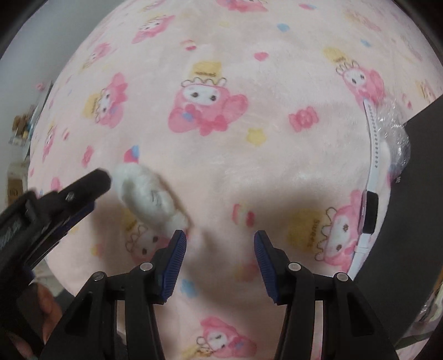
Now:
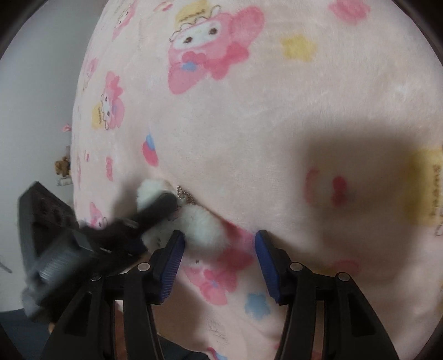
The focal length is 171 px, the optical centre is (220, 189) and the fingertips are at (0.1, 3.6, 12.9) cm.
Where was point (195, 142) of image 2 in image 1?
[174, 167]
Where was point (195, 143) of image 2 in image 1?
[174, 168]
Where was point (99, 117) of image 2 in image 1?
[93, 107]
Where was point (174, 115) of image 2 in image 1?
[165, 143]
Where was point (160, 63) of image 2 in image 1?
[167, 98]
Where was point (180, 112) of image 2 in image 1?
[169, 144]
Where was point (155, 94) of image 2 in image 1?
[155, 120]
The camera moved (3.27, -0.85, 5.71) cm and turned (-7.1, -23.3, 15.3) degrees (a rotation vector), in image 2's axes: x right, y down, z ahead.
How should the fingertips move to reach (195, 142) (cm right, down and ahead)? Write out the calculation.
Same point in image 1: (174, 167)
Lens distortion: small
Corrected for the turn = (174, 167) rotated by (7.1, 23.3, -15.3) degrees = (237, 150)
Shift in x = 237 - 195 = 42 px
Pixels from centre = 237 - 220 = 17 px
Depth = (focal length * move right - pixels from centre * move ahead) / shift = (171 * 3.27 - 17 * 5.71) / 42 = (559.17 - 97.07) / 42 = 462.1 / 42 = 11.0 cm
Right of the camera = (x - centre x) * depth / focal length = (195 - 220) * 11.0 / 171 = -1.6 cm
Down from the camera = (y - centre y) * depth / focal length = (142 - 189) * 11.0 / 171 = -3.0 cm
Offset = (right, down, depth) - fingertips = (-1.6, -3.0, 11.0) - (0.1, 3.6, 12.9) = (-1.7, -6.6, -1.9) cm
Is that point where the fingertips would close? no
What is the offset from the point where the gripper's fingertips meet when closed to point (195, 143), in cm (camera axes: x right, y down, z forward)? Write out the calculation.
Same point in image 1: (174, 168)
Lens distortion: small
Corrected for the turn = (174, 168) rotated by (7.1, 23.3, -15.3) degrees = (237, 151)
Shift in x = 237 - 195 = 42 px
Pixels from centre = 237 - 220 = 17 px
Depth = (focal length * move right - pixels from centre * move ahead) / shift = (171 * 3.27 - 17 * 5.71) / 42 = (559.17 - 97.07) / 42 = 462.1 / 42 = 11.0 cm
Right of the camera ≈ -1.7 cm
Down from the camera ≈ -3.1 cm
Offset = (right, down, depth) - fingertips = (-1.7, -3.1, 11.0) - (0.1, 3.6, 12.9) = (-1.8, -6.7, -1.9) cm
Is that point where the fingertips would close? no
